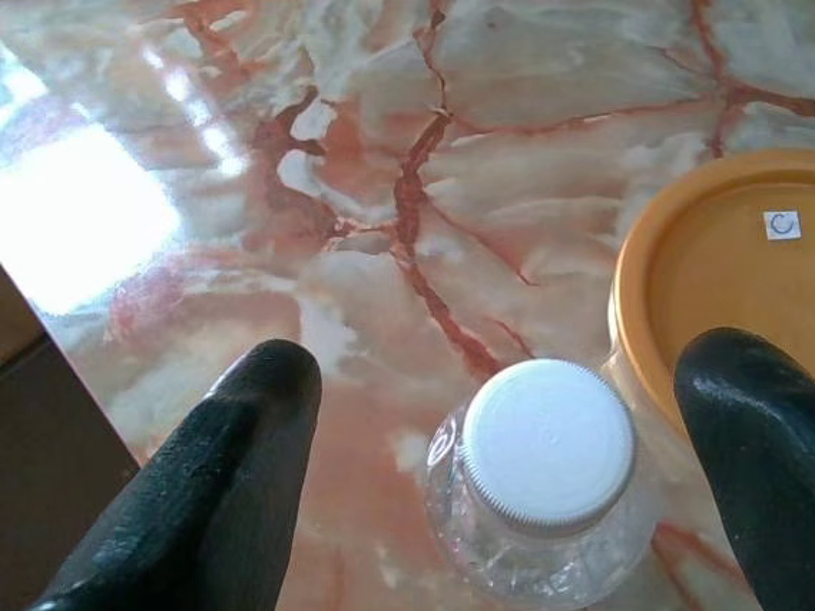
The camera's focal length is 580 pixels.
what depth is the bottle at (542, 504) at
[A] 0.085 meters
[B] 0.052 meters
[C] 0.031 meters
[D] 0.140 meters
[A]
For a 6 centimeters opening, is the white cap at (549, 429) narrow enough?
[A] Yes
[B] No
[A]
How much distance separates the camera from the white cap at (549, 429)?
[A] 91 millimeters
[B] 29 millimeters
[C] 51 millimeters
[A]
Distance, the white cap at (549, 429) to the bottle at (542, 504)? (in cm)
1.2 centimeters.
